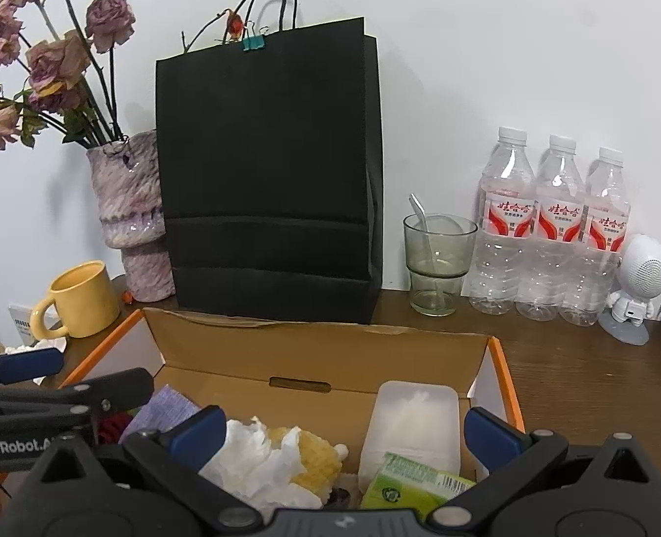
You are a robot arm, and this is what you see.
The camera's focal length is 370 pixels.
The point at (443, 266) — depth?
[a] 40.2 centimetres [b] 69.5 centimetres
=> a
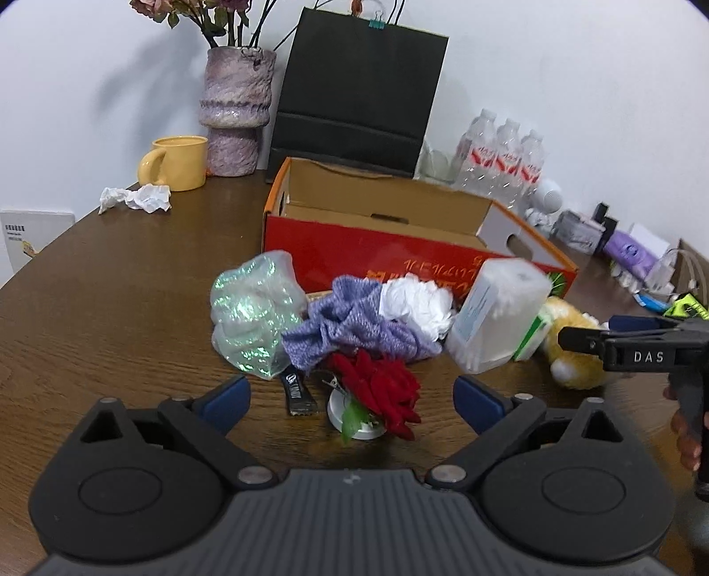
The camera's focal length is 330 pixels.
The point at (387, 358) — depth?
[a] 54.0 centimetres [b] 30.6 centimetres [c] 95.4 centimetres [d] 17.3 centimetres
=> d
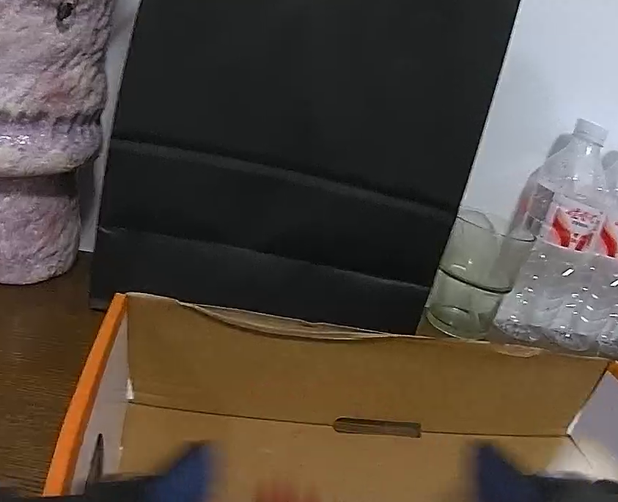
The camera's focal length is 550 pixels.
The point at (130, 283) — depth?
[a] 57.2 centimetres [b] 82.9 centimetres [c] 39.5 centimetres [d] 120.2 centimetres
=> c
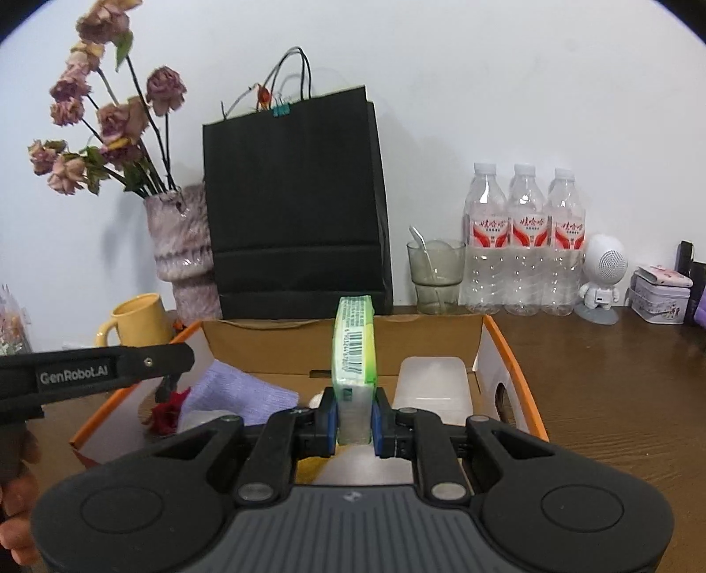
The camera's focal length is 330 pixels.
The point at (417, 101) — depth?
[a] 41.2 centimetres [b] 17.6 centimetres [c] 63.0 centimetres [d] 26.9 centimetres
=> a
